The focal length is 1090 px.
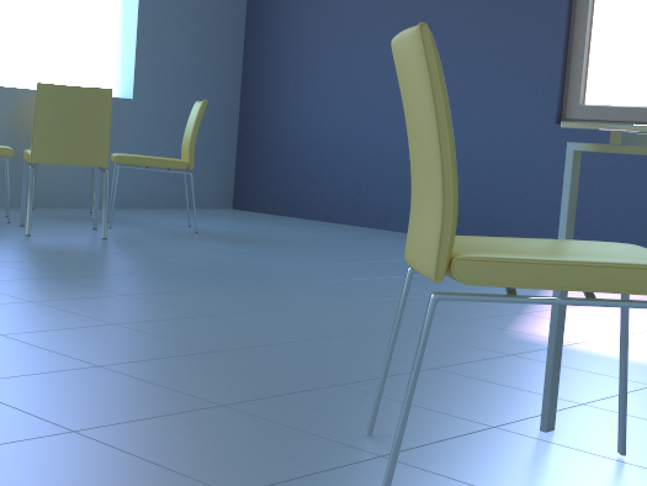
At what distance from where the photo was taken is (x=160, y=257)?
14.8 ft

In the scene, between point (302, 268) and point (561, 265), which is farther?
point (302, 268)

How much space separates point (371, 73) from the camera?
6.96 metres

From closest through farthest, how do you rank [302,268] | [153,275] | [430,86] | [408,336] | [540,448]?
1. [430,86]
2. [540,448]
3. [408,336]
4. [153,275]
5. [302,268]

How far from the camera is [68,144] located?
495 centimetres

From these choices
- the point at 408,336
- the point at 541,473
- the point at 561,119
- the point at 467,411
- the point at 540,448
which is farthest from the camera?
the point at 561,119

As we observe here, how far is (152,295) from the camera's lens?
3.44m

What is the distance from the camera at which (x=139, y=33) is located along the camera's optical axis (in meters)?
6.97

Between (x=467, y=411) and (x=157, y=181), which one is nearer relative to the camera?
(x=467, y=411)

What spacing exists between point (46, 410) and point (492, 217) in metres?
4.70

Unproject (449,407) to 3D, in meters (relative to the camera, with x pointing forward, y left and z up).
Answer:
(2.26, -0.26, -0.34)

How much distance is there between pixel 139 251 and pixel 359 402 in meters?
2.60

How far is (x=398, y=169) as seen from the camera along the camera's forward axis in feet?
22.4

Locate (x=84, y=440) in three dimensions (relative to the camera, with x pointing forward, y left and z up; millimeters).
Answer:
(1795, 396, -328)

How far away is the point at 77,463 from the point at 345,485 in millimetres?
416

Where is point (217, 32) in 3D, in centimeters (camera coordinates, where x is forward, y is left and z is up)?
(749, 73, 145)

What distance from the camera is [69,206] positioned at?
6.71 metres

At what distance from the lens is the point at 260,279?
405 centimetres

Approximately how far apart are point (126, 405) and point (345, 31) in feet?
17.5

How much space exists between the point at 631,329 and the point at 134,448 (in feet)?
7.14

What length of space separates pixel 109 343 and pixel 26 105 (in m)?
4.11

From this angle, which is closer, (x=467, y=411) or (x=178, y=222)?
(x=467, y=411)

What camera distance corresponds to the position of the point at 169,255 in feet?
15.0
